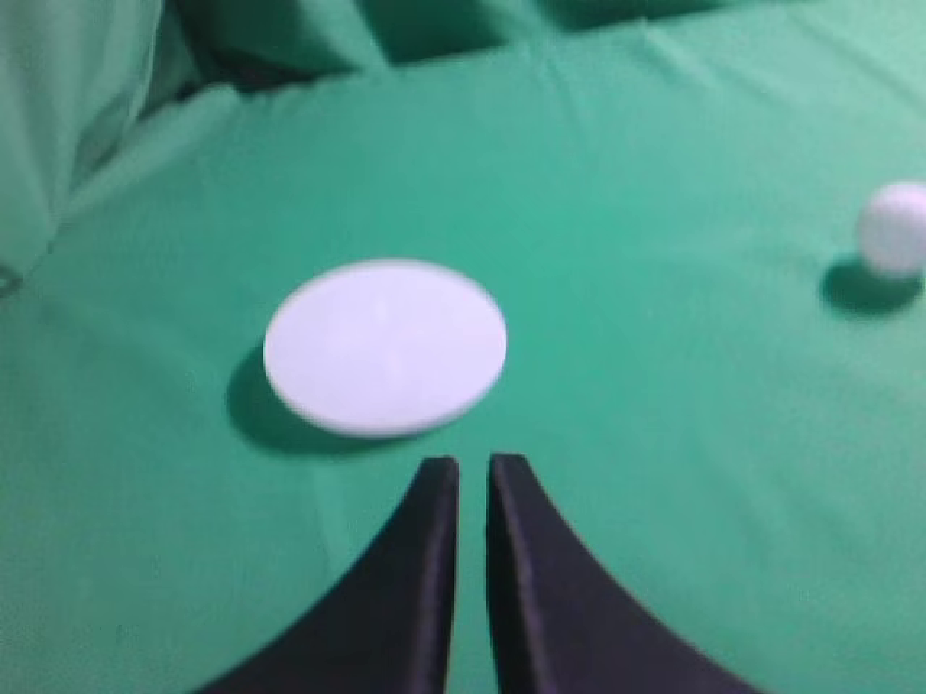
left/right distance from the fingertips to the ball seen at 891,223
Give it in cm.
Right 19.3 centimeters
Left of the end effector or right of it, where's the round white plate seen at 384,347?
Left
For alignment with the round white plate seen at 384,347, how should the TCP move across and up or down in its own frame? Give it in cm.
Left 4.3 centimeters and down 6.5 centimeters
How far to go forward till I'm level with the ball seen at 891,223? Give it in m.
About 0.225 meters
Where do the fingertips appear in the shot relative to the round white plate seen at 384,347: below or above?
Below
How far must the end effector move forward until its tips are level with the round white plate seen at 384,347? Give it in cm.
About 22.2 centimeters
